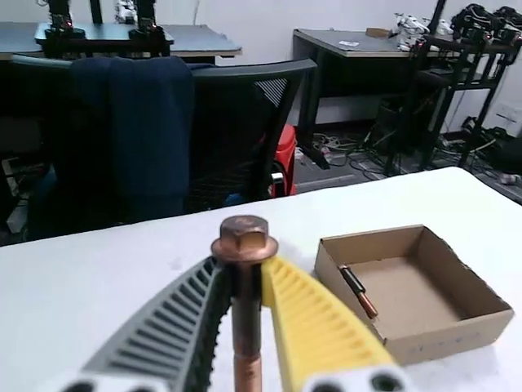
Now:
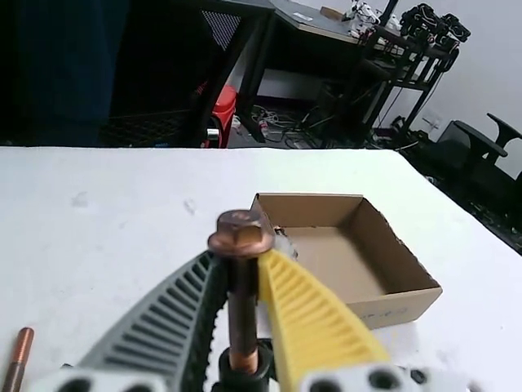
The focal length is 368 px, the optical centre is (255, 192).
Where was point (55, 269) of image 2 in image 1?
hidden
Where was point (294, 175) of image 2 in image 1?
[355, 211]
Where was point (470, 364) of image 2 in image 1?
out of view
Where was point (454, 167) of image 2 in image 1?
out of view
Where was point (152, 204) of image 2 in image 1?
hidden
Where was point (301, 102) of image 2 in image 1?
[360, 122]
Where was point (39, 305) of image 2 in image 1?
hidden
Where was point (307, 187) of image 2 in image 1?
[369, 221]
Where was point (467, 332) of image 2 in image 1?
out of view
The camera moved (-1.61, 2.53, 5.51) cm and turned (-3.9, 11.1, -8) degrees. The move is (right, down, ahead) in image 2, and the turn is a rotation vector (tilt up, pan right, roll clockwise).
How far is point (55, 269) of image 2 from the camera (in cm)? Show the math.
Match in image 1: hidden, so can't triangulate
Estimated depth ≈ 27.3 cm
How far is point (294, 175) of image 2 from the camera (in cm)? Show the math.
Match in image 1: (355, 211)
Lens distortion: small
Without the rotation = (355, 211) rotated by (3.9, -11.1, 8) degrees = (280, 194)
Disparity in y = 194 - 175 = 19 px
Pixels from centre = 194 - 192 = 2 px
Depth = (focal length · move down - pixels from centre · move ahead) / disparity = (368 · 2.53 - 2 · 5.51) / 19 = (931.04 - 11.02) / 19 = 920.02 / 19 = 48.4 cm
